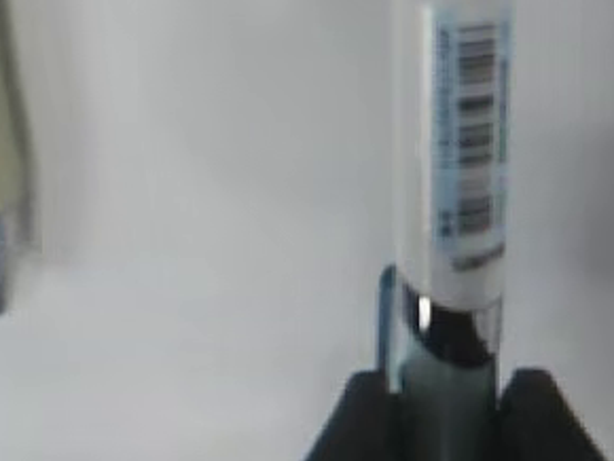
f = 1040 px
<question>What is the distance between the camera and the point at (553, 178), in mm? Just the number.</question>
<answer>130</answer>
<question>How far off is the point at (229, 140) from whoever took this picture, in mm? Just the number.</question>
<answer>135</answer>
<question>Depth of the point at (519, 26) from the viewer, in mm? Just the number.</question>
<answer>120</answer>
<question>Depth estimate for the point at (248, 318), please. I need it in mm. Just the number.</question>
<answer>149</answer>
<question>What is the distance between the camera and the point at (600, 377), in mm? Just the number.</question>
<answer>143</answer>
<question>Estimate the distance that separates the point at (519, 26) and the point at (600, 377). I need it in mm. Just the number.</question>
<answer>53</answer>
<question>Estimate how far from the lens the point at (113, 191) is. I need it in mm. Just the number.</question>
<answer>142</answer>
